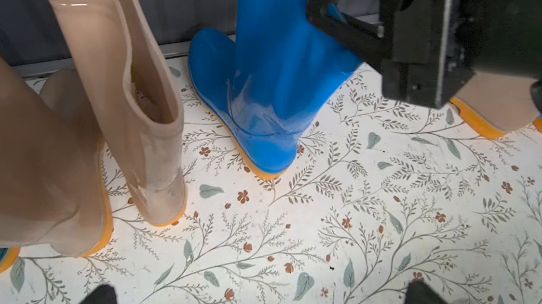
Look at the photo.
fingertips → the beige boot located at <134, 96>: 135 millimetres.
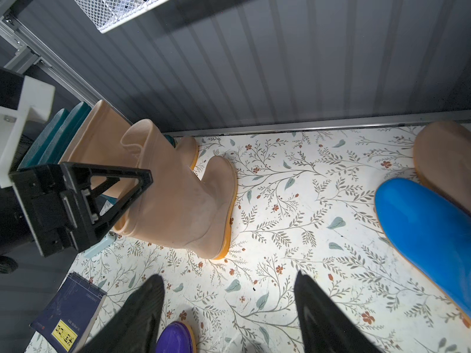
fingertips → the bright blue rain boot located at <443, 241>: 310 millimetres.
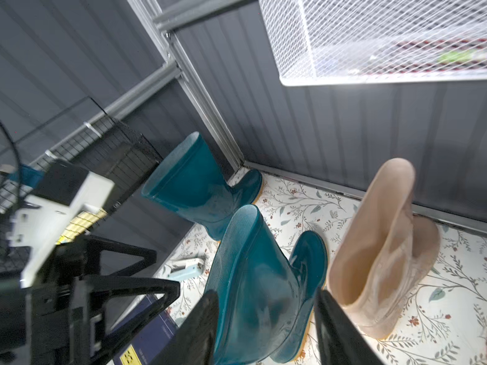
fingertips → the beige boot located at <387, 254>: 160 millimetres.
